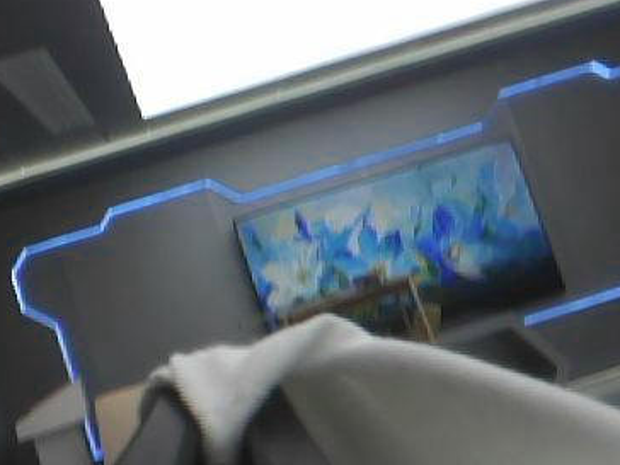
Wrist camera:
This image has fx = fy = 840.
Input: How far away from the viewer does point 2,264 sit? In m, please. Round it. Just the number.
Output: 5.30
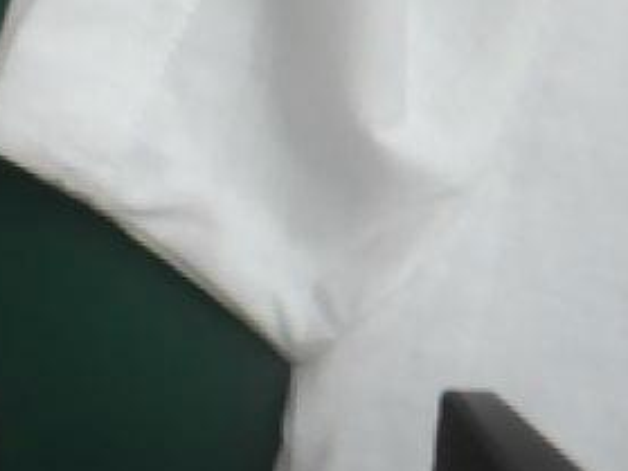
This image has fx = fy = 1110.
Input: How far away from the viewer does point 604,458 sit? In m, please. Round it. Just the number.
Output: 0.17
